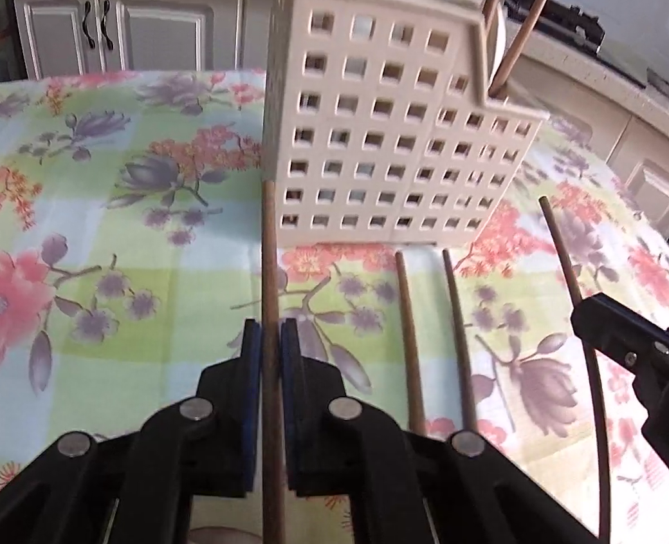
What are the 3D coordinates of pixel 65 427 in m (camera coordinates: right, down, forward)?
(-0.115, 0.073, 0.137)

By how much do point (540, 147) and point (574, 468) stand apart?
36.2cm

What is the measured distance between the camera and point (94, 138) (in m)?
0.26

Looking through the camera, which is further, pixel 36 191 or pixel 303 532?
pixel 36 191

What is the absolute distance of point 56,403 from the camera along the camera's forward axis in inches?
5.59

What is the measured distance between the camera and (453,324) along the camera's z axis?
0.22 m

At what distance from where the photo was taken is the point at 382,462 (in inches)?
2.72

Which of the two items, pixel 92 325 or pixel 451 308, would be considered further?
pixel 451 308

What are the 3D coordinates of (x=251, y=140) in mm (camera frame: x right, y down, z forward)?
(-64, -103, 296)

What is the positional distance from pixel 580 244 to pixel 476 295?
0.488 ft

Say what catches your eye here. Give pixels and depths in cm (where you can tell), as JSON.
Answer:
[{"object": "cream perforated utensil basket", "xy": [402, 147], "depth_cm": 18.9}, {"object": "brown wooden chopstick", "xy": [268, 250]}, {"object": "floral cloth", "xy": [16, 230], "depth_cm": 19.3}]

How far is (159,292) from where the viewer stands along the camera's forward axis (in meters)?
0.19

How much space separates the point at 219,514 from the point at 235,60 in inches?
30.21

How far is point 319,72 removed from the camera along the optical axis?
0.15 meters

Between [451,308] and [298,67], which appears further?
[451,308]

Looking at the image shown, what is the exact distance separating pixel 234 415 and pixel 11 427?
0.14m

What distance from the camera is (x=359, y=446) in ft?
0.25

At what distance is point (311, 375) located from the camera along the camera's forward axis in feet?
0.32
